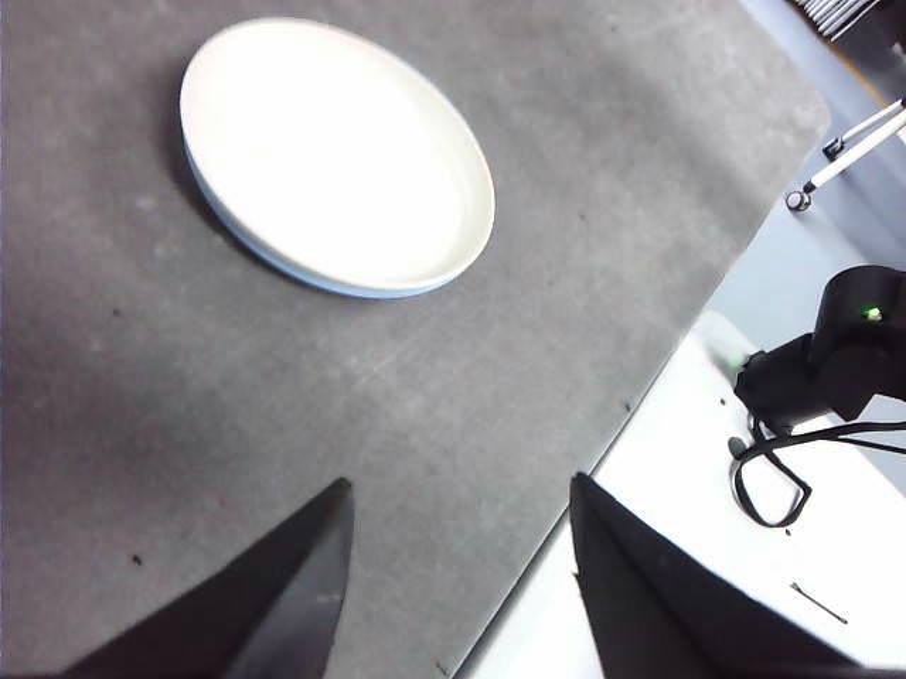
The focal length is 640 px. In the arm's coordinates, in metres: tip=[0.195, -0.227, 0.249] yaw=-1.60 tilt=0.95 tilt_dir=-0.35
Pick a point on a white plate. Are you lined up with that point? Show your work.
White plate: at (337, 154)
Going straight down, the gripper lands at: (272, 625)
Error right in the image ≈ -0.002 m
Error up in the image ≈ 0.287 m
Image right, in the arm's axes = (cos(yaw), sin(yaw)) = (cos(-1.60), sin(-1.60)) = (-0.029, -1.000)
Image up, in the arm's axes = (-sin(yaw), cos(yaw)) = (1.000, -0.029)
Move = error right × image right + error up × image up = -0.002 × (-0.029, -1.000) + 0.287 × (1.000, -0.029) = (0.287, -0.006) m
Goal = tip + move = (0.195, -0.227) + (0.287, -0.006) = (0.482, -0.233) m
Distance to move = √(0.287² + (-0.006)²) = 0.287 m
Lined up (within 0.02 m)? 0.287 ≥ 0.02, so no
